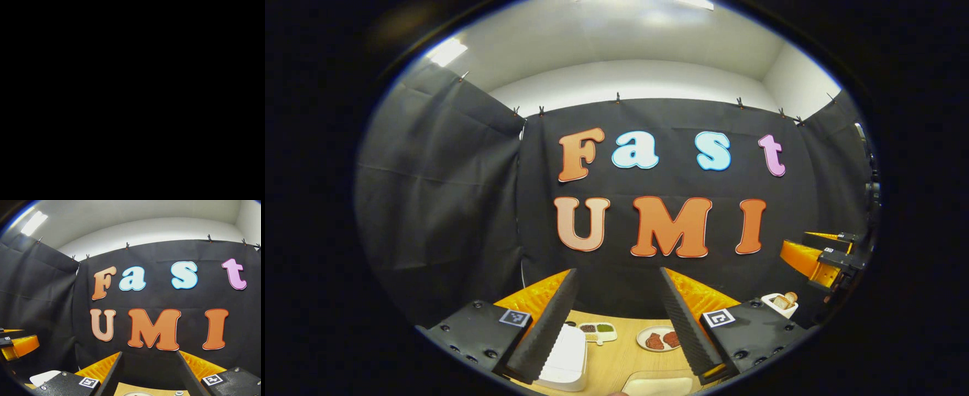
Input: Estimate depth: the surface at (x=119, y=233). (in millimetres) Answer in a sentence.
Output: The camera's distance to the surface at (x=119, y=233) comes out to 1769 millimeters.
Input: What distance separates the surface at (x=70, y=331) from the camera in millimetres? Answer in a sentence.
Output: The estimated depth of the surface at (x=70, y=331) from the camera is 1200 millimeters.
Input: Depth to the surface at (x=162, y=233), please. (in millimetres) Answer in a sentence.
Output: From the viewpoint of this photo, the surface at (x=162, y=233) is 1479 millimeters away.
